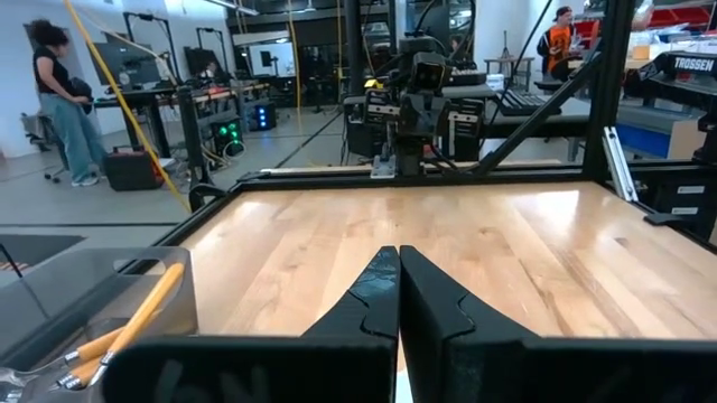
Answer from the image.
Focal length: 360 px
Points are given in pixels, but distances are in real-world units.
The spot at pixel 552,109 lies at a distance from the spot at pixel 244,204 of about 24.3 inches.
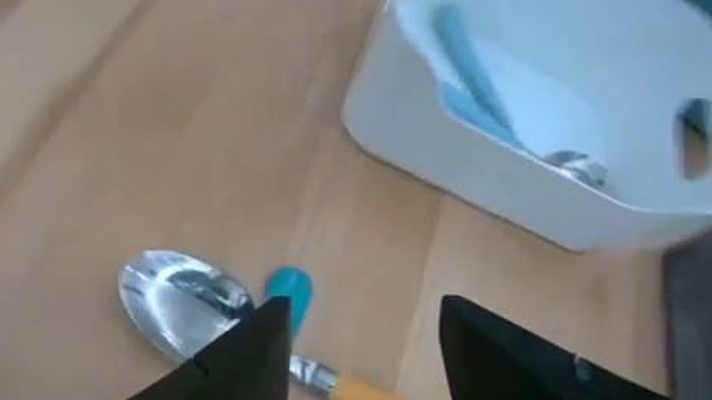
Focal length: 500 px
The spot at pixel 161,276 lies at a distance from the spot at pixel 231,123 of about 3.7 inches.
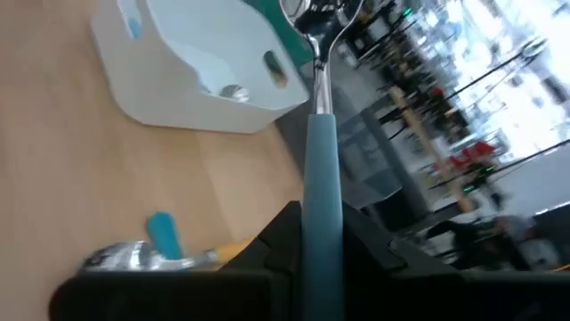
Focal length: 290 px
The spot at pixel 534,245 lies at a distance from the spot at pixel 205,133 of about 125.1 inches.
